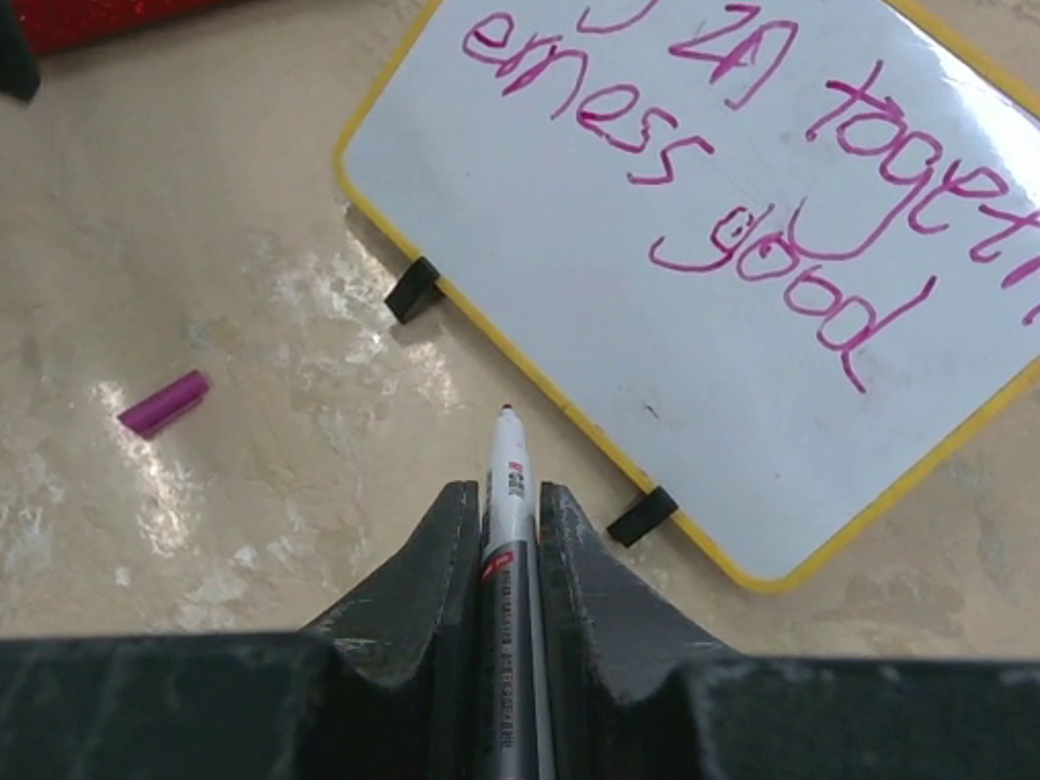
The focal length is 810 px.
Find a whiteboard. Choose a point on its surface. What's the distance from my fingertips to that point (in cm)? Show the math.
Where the fingertips would meet: pixel (511, 501), depth ≈ 14.9 cm
Whiteboard: pixel (760, 228), depth ≈ 32.8 cm
Ahead = object depth - fingertip depth = 32.8 - 14.9 = 17.9 cm
Right of the fingertips ≈ 10.0 cm
Down from the fingertips ≈ -8.9 cm
Total distance = sqrt(ahead^2 + right^2 + down^2) = sqrt(17.9^2 + 10.0^2 + (-8.9)^2) = 22.4 cm
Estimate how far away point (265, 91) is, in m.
0.44
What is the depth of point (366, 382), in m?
0.39
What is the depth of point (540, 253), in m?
0.37
